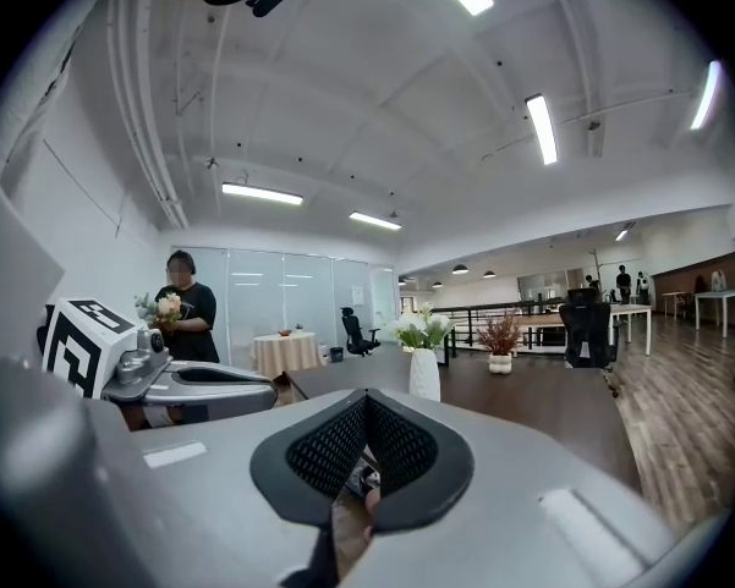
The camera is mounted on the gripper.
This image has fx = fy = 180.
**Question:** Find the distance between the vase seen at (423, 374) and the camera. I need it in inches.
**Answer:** 15.0 inches

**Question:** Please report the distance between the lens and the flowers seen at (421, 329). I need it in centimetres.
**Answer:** 40.9 centimetres

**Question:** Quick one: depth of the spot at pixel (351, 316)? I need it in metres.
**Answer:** 3.169 metres

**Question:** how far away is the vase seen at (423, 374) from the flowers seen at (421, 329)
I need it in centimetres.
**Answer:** 10.2 centimetres

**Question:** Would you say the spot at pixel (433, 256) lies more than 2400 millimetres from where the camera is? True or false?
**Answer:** true

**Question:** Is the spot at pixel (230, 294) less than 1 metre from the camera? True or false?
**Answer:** false

